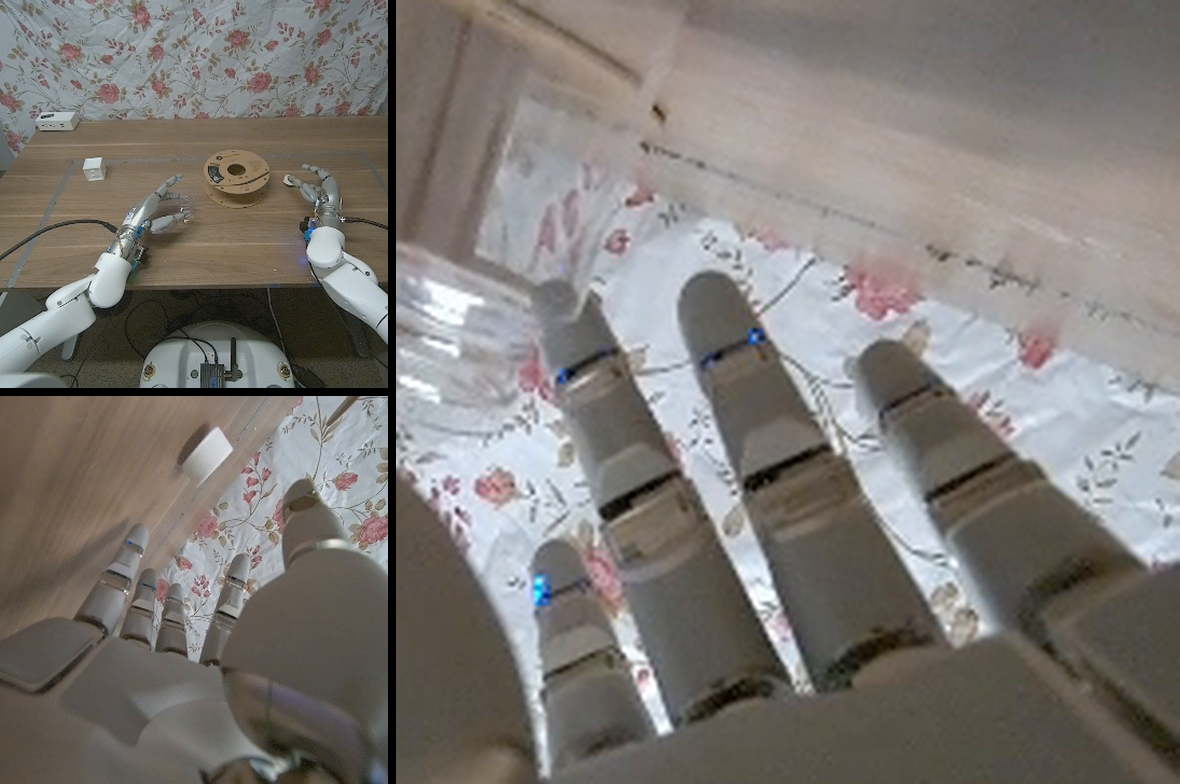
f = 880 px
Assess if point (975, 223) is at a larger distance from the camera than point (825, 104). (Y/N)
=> Y
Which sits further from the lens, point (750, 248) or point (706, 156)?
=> Point (750, 248)
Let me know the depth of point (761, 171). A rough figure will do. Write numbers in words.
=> Thirty-seven centimetres
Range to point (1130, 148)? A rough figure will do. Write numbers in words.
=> Seventeen centimetres
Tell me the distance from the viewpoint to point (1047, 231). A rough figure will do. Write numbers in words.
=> Twenty-six centimetres
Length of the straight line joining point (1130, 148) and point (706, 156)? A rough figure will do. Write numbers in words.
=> Twenty-four centimetres
